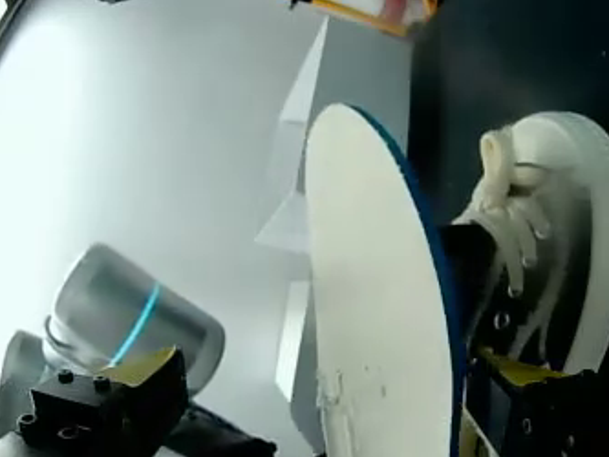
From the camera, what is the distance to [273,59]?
1827mm

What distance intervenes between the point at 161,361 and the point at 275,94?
1840 millimetres

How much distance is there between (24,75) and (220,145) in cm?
117.7

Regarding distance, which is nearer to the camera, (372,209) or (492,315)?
(372,209)

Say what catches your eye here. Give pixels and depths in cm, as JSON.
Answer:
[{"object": "insole", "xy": [373, 339], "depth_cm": 12.1}, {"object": "shoe", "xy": [556, 229], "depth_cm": 16.7}]

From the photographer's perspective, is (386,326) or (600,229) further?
(600,229)

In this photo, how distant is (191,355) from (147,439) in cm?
22.1

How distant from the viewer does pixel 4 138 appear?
1465 mm

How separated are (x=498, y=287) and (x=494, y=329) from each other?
0.066ft

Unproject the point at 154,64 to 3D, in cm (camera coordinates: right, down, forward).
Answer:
(-74.4, -79.3, 167.7)

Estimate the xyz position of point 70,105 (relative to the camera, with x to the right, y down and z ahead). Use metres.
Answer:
(-1.142, -0.586, 1.560)

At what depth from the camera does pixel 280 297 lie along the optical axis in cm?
170.6

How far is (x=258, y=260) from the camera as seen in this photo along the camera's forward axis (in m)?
1.701

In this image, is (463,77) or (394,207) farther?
(463,77)

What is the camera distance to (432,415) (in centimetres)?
8.9

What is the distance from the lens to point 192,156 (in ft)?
5.511

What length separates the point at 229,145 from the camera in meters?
1.724

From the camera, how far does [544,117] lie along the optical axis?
19.0cm
